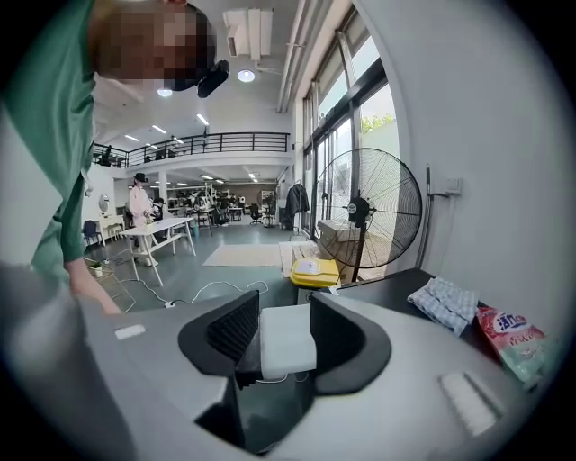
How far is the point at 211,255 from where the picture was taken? 2.41 meters
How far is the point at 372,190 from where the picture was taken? 0.82 meters
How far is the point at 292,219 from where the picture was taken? 4.03 meters
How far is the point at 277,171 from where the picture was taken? 5.40 meters
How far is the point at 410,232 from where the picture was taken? 0.61 meters
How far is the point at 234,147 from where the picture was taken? 4.45 meters
